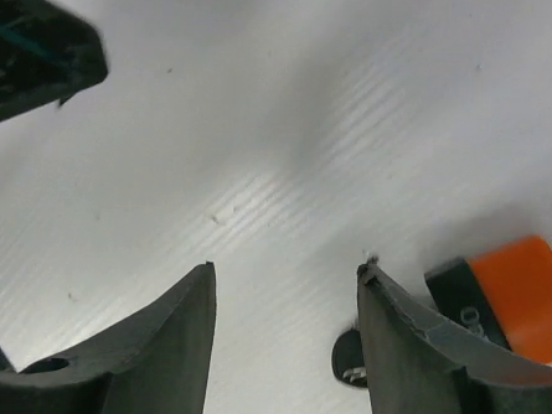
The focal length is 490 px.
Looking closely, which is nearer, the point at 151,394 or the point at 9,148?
the point at 151,394

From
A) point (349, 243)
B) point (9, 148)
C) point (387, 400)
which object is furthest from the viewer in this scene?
point (9, 148)

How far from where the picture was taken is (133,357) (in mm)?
79

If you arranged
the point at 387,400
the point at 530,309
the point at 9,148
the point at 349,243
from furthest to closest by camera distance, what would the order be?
the point at 9,148
the point at 349,243
the point at 530,309
the point at 387,400

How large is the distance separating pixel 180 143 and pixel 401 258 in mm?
107

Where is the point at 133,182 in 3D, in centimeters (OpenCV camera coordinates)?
(-6.6, -1.1, 22.7)

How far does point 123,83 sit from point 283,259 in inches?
4.29

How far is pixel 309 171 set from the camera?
0.652 ft

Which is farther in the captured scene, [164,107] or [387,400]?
[164,107]

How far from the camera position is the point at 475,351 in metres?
0.080

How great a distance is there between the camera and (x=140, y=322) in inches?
3.80

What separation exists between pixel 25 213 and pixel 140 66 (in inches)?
3.91

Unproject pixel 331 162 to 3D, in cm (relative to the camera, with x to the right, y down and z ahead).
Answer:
(2.3, -1.8, 19.5)

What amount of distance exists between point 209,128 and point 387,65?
79mm

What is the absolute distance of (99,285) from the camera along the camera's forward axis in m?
0.239

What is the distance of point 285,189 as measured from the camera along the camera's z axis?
0.665 feet

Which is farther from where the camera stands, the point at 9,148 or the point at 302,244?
the point at 9,148

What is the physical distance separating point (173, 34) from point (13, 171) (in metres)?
0.112

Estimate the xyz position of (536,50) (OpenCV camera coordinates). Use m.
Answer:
(0.092, -0.055, 0.168)

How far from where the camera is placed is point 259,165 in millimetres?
206

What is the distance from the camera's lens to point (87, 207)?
237mm

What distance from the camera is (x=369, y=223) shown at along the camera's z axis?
19.2cm

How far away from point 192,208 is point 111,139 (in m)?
0.053
